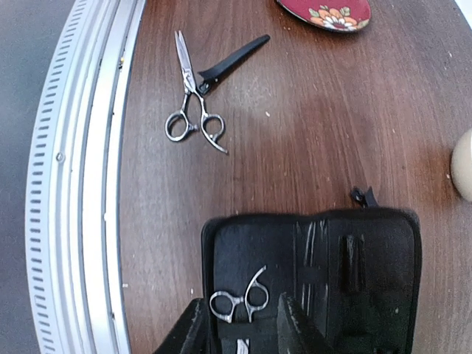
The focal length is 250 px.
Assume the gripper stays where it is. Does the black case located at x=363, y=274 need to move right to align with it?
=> No
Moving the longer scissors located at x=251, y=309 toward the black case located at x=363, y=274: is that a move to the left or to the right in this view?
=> Right
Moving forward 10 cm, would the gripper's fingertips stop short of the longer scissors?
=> No
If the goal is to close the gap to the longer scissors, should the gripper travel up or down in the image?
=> Down
